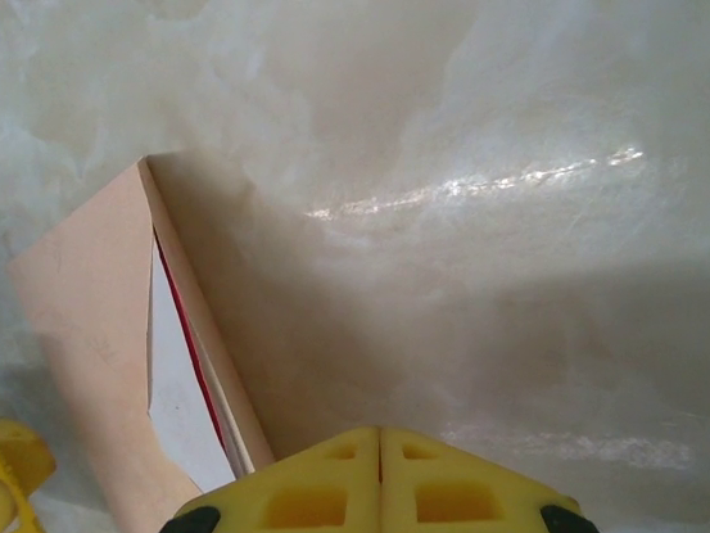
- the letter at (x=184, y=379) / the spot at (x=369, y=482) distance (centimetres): 11
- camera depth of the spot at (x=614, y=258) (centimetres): 9
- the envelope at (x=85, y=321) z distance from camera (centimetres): 19
